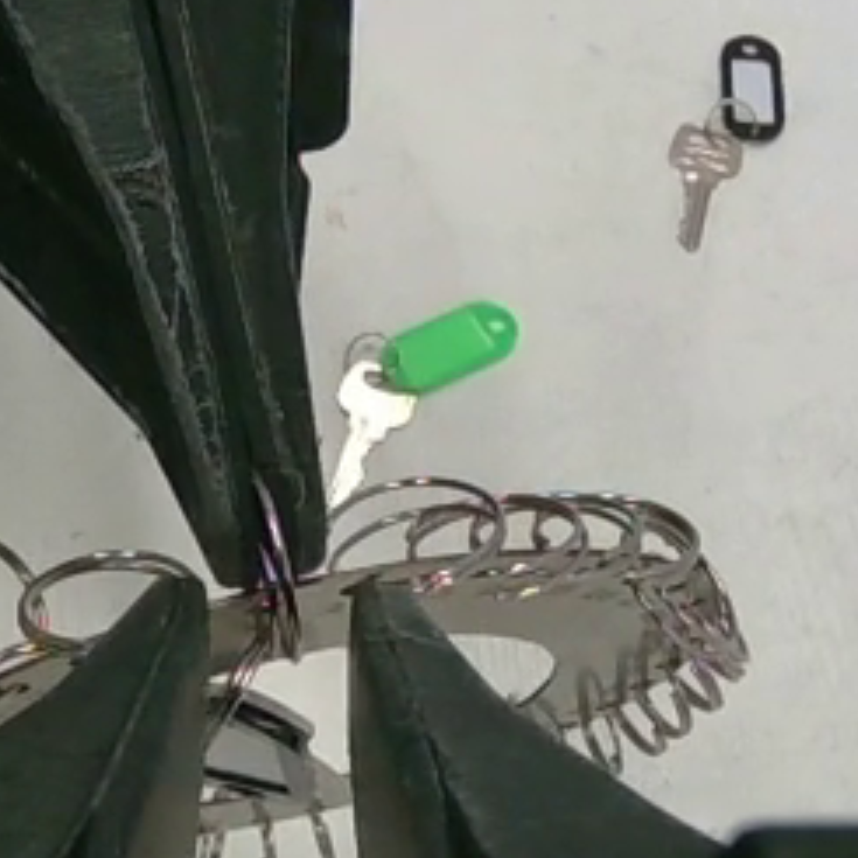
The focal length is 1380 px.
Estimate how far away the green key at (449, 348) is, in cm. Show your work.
Actual size ≈ 4.8 cm
Edges: (387, 377), (514, 318)
Size in pixels = √((514 - 387)² + (377 - 318)²) = 140 px
Distance from the camera = focal length · actual size / size in pixels = 1380 · 4.8 / 140 = 47.3 cm
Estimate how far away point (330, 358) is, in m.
0.465
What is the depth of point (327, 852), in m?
0.398
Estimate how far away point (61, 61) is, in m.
0.148
